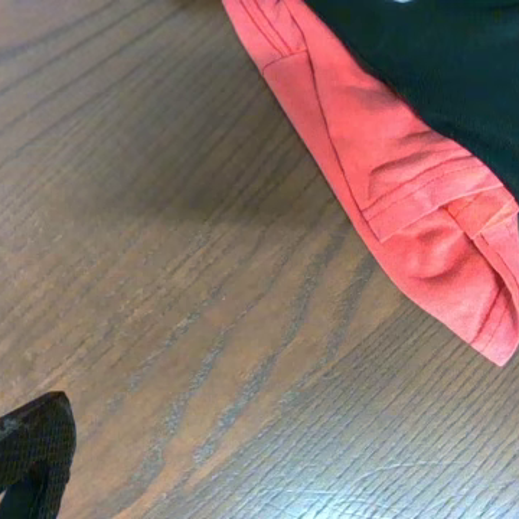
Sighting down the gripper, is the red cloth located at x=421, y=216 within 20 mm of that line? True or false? false
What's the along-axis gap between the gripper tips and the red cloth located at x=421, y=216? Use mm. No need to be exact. approx. 132 mm
